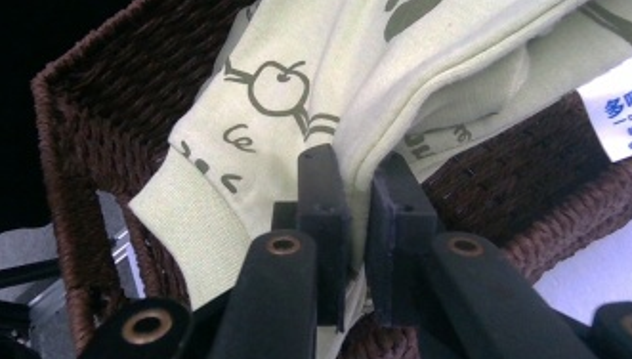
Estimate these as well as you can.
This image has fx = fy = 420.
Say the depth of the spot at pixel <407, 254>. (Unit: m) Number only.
0.079
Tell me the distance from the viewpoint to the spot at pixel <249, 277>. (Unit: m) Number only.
0.066
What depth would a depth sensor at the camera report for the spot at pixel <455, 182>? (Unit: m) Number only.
0.255
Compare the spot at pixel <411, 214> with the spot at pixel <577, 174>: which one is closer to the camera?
spot at pixel <411, 214>
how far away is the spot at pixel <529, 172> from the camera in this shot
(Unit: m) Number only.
0.240
